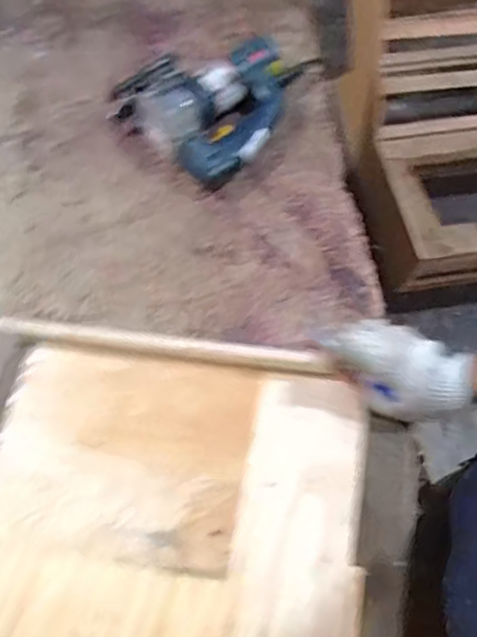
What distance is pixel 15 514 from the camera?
1.838 ft

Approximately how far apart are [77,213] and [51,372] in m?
0.263

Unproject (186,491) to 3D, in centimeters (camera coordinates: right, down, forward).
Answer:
(-5.2, 17.5, 55.9)

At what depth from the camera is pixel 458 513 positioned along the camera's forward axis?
0.562 meters

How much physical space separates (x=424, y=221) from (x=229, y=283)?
0.718 m

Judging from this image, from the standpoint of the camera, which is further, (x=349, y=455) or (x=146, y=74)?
(x=146, y=74)

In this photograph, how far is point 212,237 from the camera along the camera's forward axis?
74.8 cm

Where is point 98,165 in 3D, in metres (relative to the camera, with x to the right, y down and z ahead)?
(-0.215, -0.235, 0.880)

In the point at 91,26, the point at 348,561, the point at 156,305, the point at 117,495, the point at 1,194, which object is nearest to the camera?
the point at 348,561

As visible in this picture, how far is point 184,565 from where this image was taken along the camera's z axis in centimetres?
52.6

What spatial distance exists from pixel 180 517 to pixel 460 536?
0.278 metres

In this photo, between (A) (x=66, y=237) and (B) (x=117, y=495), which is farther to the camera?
(A) (x=66, y=237)

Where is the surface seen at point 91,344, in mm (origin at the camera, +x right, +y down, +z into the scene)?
(-162, 29, 624)

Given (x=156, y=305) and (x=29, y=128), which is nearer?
(x=156, y=305)

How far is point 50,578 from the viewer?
52.9 centimetres

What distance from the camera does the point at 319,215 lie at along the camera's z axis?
2.514 feet

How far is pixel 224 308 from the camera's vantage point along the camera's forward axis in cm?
71.0

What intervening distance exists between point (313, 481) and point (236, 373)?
0.463 ft

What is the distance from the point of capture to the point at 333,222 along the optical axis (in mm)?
757

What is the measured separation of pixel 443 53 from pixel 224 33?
2.488 feet

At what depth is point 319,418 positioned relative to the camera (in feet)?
1.856

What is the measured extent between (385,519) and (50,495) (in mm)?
337

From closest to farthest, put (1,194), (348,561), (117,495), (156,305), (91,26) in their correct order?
(348,561) < (117,495) < (156,305) < (1,194) < (91,26)
